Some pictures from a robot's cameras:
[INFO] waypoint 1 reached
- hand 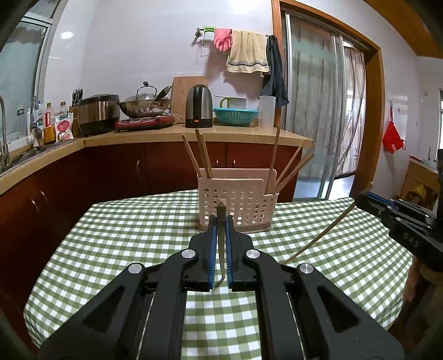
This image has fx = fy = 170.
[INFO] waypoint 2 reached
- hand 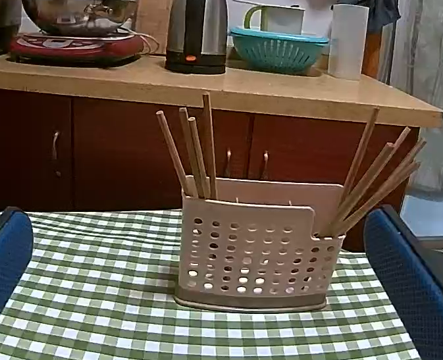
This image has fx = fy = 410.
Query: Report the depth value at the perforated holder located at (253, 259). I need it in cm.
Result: About 43.5 cm
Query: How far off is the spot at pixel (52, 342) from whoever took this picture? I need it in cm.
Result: About 37.2 cm
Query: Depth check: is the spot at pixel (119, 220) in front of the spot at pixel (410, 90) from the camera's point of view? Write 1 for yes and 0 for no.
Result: 1
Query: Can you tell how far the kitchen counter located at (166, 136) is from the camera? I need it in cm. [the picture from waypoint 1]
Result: About 66.4 cm
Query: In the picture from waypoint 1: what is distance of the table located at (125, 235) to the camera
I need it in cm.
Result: About 35.3 cm
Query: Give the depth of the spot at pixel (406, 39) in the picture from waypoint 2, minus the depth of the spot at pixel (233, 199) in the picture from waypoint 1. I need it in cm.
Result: 110.6 cm
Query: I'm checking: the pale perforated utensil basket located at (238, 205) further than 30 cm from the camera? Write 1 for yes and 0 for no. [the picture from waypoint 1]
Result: 1
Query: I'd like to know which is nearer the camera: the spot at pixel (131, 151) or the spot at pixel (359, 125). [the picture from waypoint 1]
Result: The spot at pixel (131, 151)
